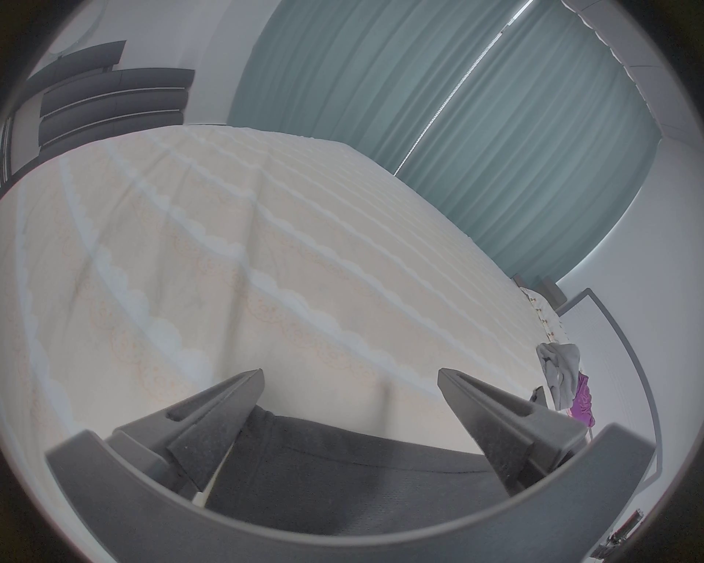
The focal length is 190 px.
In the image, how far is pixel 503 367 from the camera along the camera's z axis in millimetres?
249

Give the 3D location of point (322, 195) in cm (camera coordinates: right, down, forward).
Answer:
(-4.7, -14.1, 29.2)

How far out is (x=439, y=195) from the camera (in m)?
1.24

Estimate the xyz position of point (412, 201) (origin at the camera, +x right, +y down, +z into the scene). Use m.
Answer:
(0.240, -0.315, 0.693)

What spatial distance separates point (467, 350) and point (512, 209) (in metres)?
1.51

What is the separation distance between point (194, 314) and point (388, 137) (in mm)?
1548

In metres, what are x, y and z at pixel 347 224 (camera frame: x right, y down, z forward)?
(-0.005, -0.082, 0.267)

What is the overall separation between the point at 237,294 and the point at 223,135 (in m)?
0.38

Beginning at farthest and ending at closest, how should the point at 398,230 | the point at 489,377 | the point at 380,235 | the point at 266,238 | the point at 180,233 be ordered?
the point at 398,230 → the point at 380,235 → the point at 489,377 → the point at 266,238 → the point at 180,233

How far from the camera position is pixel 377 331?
165mm

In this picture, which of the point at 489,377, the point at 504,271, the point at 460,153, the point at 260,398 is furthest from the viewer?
the point at 504,271

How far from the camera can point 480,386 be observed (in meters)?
0.07

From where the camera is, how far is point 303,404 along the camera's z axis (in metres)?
0.10

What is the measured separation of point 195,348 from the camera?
0.08 meters

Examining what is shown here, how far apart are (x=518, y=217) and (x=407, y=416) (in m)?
1.69

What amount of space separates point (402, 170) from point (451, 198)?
16.16 inches

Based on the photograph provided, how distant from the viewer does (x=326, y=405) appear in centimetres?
10.3

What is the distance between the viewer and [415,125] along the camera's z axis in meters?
1.05

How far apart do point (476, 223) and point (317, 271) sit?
1523 millimetres

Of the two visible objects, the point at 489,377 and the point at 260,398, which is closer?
the point at 260,398

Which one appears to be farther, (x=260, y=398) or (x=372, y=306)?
(x=372, y=306)

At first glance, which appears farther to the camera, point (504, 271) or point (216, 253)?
point (504, 271)

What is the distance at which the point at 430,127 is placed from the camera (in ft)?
3.32
